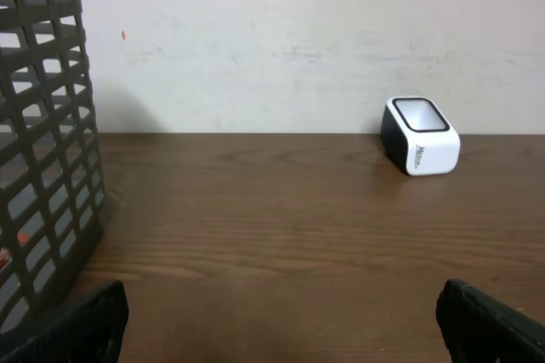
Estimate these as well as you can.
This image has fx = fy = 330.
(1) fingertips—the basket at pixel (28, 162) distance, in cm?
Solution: About 20.5 centimetres.
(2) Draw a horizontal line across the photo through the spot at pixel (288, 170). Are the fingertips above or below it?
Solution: Below.
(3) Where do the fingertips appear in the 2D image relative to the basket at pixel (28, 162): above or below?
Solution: Below.
